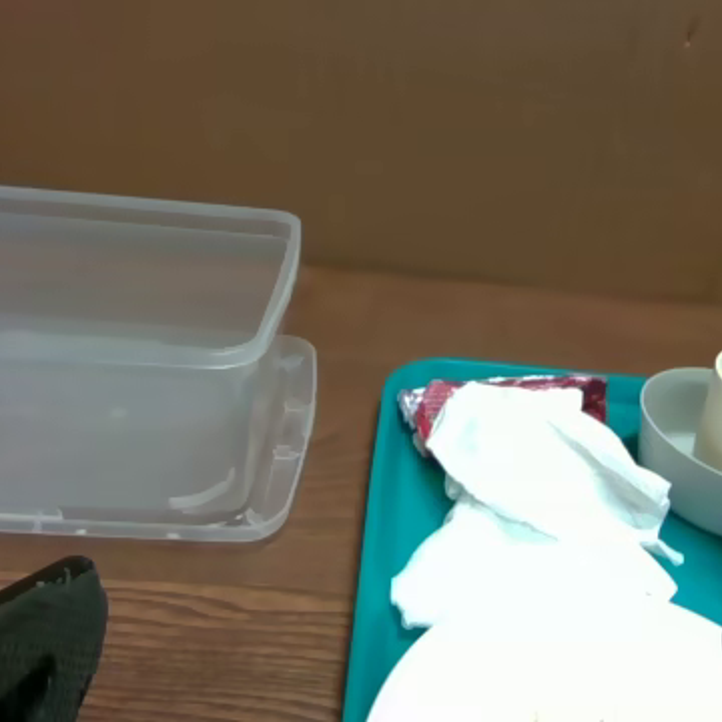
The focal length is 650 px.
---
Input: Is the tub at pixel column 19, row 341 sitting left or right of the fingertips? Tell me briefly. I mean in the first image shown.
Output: Left, I think.
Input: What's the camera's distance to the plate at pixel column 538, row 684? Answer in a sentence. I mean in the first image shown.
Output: I'd say 25.7 centimeters.
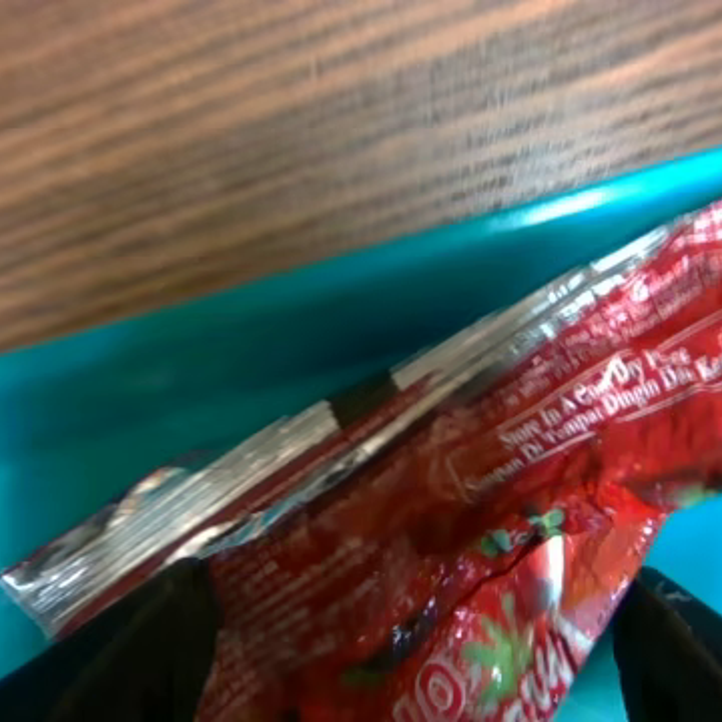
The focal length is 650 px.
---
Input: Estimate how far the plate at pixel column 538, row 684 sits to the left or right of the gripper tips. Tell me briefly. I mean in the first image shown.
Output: 4.8 centimeters right, more or less.
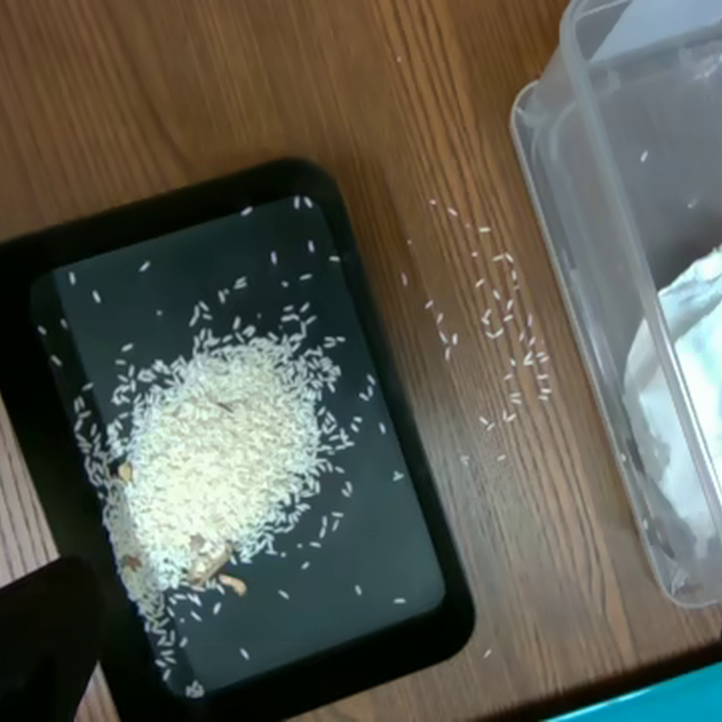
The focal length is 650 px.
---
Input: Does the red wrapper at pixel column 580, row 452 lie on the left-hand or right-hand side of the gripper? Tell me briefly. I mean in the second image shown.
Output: From what I can see, right.
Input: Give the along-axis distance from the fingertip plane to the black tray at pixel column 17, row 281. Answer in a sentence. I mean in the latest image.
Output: It's 24.9 centimeters.
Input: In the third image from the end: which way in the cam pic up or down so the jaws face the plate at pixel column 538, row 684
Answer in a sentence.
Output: Move down in the image.
